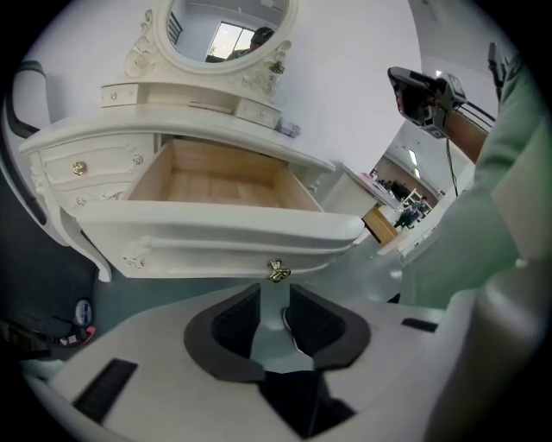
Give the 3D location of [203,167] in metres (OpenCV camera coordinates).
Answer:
(-0.187, -0.140, 0.301)

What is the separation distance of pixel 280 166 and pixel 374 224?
77.4cm

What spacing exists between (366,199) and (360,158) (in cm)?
61.1

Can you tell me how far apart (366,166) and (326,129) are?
0.75 metres

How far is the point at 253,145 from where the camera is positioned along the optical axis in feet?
0.81

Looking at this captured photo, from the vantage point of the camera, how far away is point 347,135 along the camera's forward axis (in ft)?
2.65

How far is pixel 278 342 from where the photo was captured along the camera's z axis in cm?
57.3

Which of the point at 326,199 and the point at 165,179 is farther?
the point at 326,199

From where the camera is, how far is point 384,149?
106.0 centimetres

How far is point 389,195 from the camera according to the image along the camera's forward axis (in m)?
0.86

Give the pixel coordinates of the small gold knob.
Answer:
(276,273)

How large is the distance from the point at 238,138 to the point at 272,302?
836mm

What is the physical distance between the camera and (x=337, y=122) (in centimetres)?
70.6

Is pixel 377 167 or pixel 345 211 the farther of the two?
pixel 377 167

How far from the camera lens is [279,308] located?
2.352ft

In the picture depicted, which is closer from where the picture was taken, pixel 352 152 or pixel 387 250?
pixel 387 250

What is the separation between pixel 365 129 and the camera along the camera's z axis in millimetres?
803

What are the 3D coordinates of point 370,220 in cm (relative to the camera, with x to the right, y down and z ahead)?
(64.5, -0.6, 76.7)
